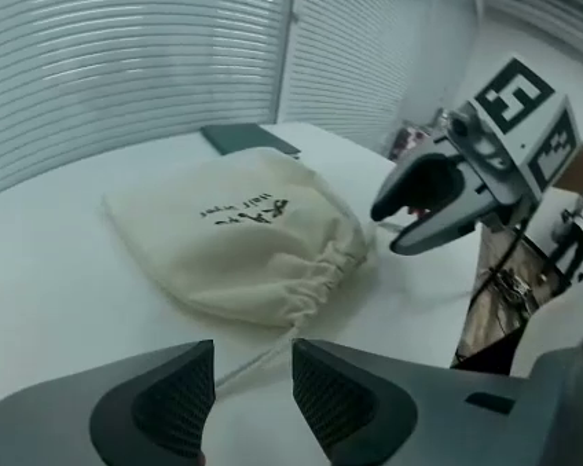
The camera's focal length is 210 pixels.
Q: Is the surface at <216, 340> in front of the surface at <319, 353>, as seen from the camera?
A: nope
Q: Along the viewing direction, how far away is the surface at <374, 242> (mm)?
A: 259 millimetres
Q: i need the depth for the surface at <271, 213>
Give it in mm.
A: 234 millimetres
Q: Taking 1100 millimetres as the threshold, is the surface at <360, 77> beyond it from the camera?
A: nope
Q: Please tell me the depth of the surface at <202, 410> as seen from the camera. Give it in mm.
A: 73 millimetres
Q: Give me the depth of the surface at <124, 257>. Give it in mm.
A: 158 millimetres
